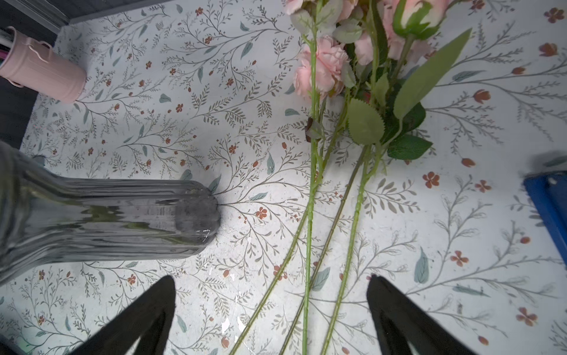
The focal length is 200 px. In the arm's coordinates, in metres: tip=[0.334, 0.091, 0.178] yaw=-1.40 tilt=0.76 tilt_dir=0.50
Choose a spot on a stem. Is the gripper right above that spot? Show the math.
Stem: pixel (361, 158)
Spot straight below the gripper: (315, 251)
Gap right in the picture ~ 0.063 m
Gap up in the picture ~ 0.108 m
Picture right, in the arm's axes = (cos(yaw), sin(yaw)) = (cos(-1.40), sin(-1.40)) = (0.170, -0.985)
Picture up, in the arm's axes = (-sin(yaw), cos(yaw)) = (0.985, 0.170)
Move = gap right * picture right + gap up * picture up = 0.063 * (0.170, -0.985) + 0.108 * (0.985, 0.170) = (0.117, -0.044) m
New position = tip + move = (0.334, 0.091) + (0.117, -0.044) = (0.451, 0.047) m
Length of the move = sqrt(0.117**2 + (-0.044)**2) = 0.125 m
Lined up (within 0.02 m)? 0.125 >= 0.02, so no
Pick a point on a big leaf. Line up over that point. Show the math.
Big leaf: pixel (424, 79)
Spot straight below the gripper: (315, 251)
Gap right in the picture ~ 0.104 m
Gap up in the picture ~ 0.135 m
Picture right, in the arm's axes = (cos(yaw), sin(yaw)) = (cos(-1.40), sin(-1.40)) = (0.170, -0.985)
Picture up, in the arm's axes = (-sin(yaw), cos(yaw)) = (0.985, 0.170)
Move = gap right * picture right + gap up * picture up = 0.104 * (0.170, -0.985) + 0.135 * (0.985, 0.170) = (0.151, -0.079) m
New position = tip + move = (0.334, 0.091) + (0.151, -0.079) = (0.485, 0.012) m
Length of the move = sqrt(0.151**2 + (-0.079)**2) = 0.170 m
Lined up to begin with (within 0.02 m)? 0.170 >= 0.02, so no
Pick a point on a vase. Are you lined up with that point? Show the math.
Vase: pixel (66, 219)
Spot straight below the gripper: (315, 251)
Gap right in the picture ~ -0.164 m
Gap up in the picture ~ 0.031 m
Picture right, in the arm's axes = (cos(yaw), sin(yaw)) = (cos(-1.40), sin(-1.40)) = (0.170, -0.985)
Picture up, in the arm's axes = (-sin(yaw), cos(yaw)) = (0.985, 0.170)
Move = gap right * picture right + gap up * picture up = -0.164 * (0.170, -0.985) + 0.031 * (0.985, 0.170) = (0.003, 0.167) m
New position = tip + move = (0.334, 0.091) + (0.003, 0.167) = (0.337, 0.258) m
Length of the move = sqrt(0.003**2 + 0.167**2) = 0.167 m
Lined up (within 0.02 m)? 0.167 >= 0.02, so no
